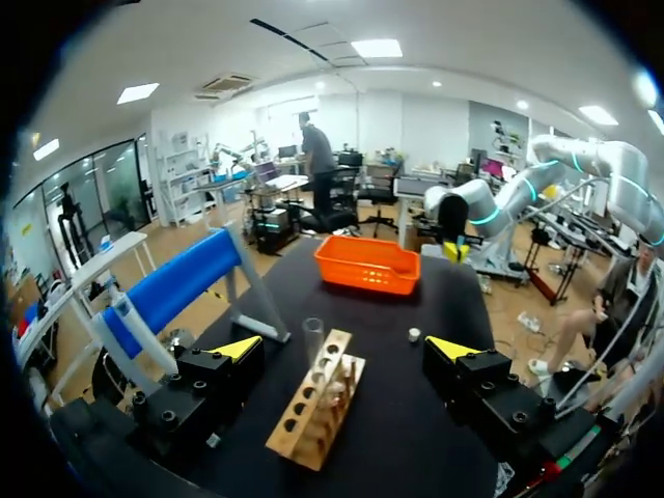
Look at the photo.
1. Out of the tube located at (313,348) and point (184,169), which is closer in?
tube located at (313,348)
2. I'd like the distance from the camera to point (368,211). In cm, please.
352
3. How much distance separates the camera from point (208,195)? In cm, please.
429
4. Which has the lower depth value, point (340,275) or point (494,260)?
point (340,275)
5. camera to point (421,192) distance pls
In cm, please.
178
6. Give me the depth of point (289,159). In cm, please.
543
